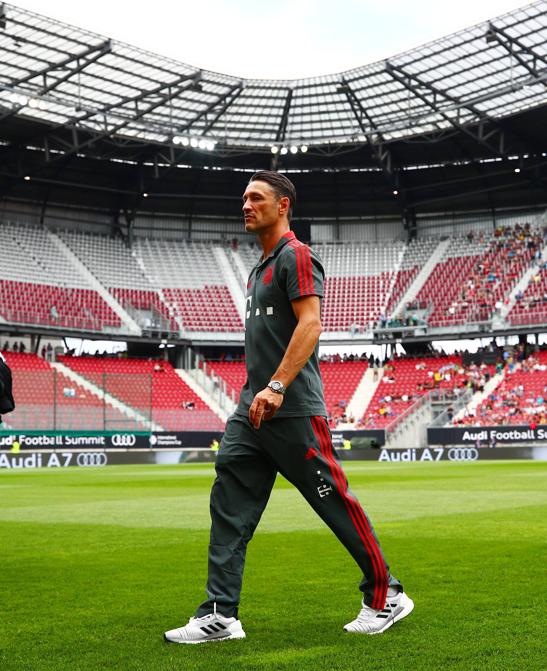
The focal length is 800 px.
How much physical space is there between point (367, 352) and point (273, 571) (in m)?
51.2

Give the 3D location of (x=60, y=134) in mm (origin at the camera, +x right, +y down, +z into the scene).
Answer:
(-13086, -12335, 49240)

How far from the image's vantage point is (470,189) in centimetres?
5954

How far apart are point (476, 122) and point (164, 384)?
974 inches

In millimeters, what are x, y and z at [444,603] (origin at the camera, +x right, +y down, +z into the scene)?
(1056, 1655, 4984)

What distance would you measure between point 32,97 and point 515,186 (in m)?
34.0

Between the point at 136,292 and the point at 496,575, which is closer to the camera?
the point at 496,575

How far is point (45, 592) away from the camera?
18.6 feet

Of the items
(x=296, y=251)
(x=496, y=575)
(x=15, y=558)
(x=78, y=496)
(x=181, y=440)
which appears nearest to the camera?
(x=296, y=251)

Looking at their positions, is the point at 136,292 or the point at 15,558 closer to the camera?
the point at 15,558

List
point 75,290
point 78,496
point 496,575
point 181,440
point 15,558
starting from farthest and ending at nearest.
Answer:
point 75,290 > point 181,440 > point 78,496 > point 15,558 > point 496,575

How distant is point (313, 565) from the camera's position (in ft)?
22.2

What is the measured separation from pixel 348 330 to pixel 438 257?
9286 millimetres

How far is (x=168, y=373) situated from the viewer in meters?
53.8

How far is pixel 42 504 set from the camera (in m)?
14.0

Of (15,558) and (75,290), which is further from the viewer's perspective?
(75,290)

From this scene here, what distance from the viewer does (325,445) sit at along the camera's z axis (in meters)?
4.41

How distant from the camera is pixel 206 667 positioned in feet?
12.2

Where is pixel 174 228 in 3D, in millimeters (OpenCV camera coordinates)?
(-7741, -8348, 62961)

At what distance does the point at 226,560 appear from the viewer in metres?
4.35

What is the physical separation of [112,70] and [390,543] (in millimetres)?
39055

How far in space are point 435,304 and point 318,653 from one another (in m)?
53.2

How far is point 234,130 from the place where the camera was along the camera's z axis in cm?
5210
